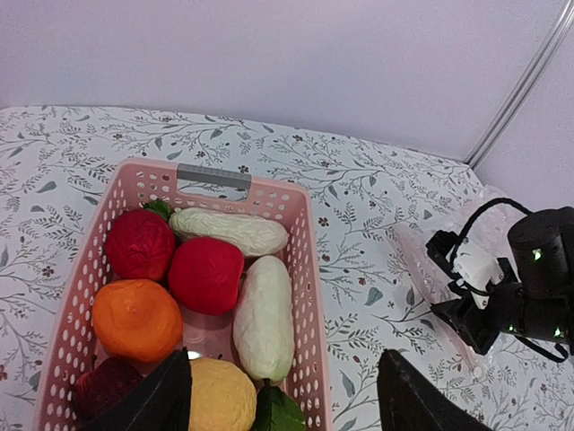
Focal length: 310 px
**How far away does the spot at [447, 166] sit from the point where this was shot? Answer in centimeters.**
Maybe 65.9 cm.

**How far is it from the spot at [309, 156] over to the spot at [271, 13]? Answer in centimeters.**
Looks like 25.1 cm.

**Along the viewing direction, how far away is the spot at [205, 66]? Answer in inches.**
Estimated at 18.3 in.

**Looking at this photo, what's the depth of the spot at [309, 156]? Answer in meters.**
That's 0.521 m.

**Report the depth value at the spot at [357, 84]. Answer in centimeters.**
Looks like 53.6 cm.

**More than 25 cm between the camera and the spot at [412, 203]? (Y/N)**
Y

